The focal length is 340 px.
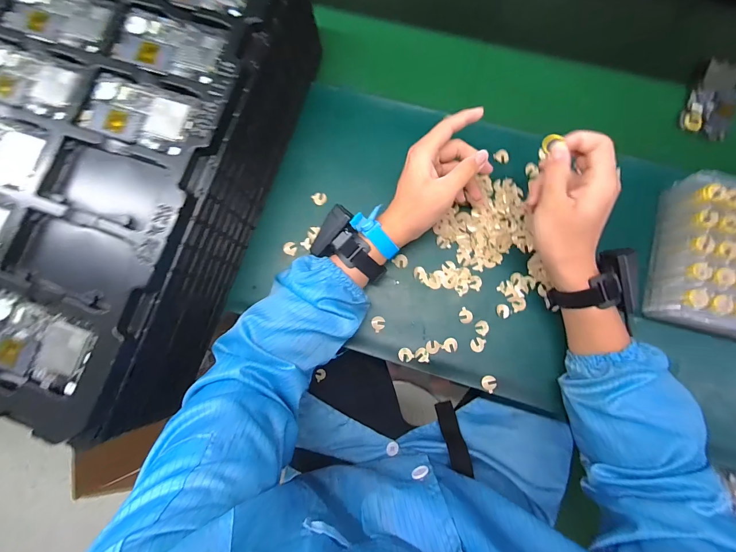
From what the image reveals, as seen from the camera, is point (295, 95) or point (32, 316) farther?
point (295, 95)

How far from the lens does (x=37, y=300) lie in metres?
0.334

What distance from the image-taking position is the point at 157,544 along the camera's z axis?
0.193 meters

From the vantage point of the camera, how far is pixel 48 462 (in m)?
1.145

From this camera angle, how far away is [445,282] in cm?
44.6

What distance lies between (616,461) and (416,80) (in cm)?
55.8

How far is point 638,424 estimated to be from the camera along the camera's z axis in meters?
0.337

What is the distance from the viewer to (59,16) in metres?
0.382

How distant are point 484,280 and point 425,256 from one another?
0.278ft

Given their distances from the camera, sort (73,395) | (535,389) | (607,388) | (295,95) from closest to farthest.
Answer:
(73,395) → (607,388) → (535,389) → (295,95)

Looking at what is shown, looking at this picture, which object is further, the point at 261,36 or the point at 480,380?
the point at 480,380

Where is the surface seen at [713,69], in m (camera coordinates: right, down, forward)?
(0.499, -0.298, 0.485)

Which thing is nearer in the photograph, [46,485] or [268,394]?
[268,394]

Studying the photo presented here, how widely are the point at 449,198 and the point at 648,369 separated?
0.859ft

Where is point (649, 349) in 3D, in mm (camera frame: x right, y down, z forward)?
(303, 79, 361)

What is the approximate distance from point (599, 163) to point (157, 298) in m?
0.456

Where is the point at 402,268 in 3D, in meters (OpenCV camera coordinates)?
(0.047, -0.010, 0.452)

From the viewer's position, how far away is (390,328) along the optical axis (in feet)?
1.454

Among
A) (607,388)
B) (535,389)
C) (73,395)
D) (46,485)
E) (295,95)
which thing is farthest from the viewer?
(46,485)

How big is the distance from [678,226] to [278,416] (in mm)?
508

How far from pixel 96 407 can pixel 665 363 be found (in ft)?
1.840

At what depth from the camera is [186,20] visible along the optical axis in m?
0.367

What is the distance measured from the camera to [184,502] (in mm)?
223
